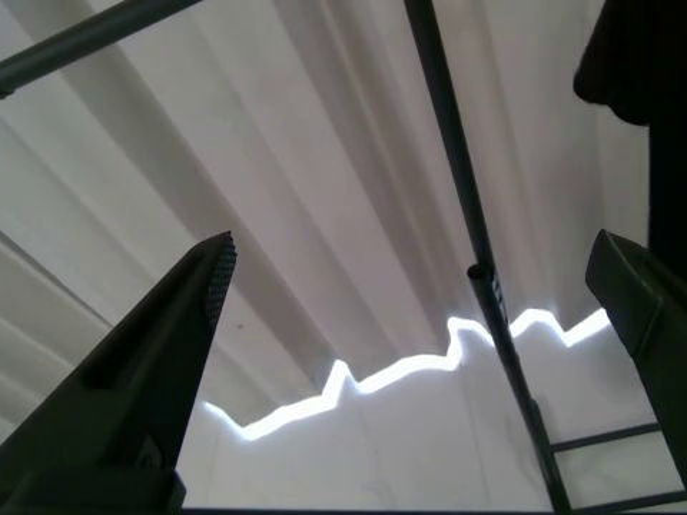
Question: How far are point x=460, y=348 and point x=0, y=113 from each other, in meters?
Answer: 1.11 meters

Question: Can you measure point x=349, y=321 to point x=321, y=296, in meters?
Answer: 0.12 meters

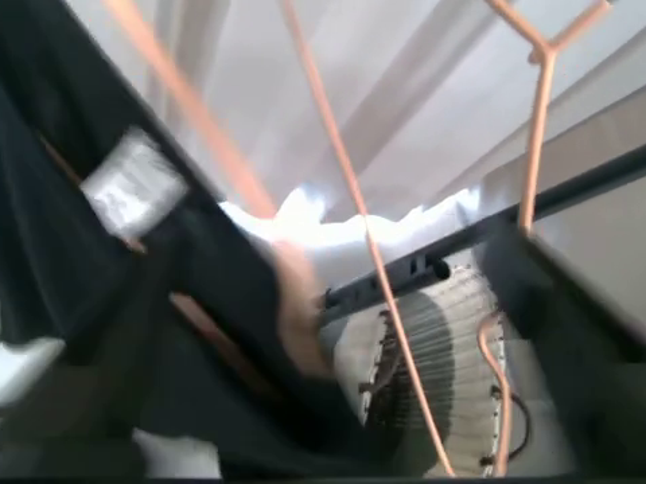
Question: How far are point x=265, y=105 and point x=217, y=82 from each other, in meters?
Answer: 0.11 meters

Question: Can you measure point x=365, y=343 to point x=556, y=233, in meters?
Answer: 0.85 meters

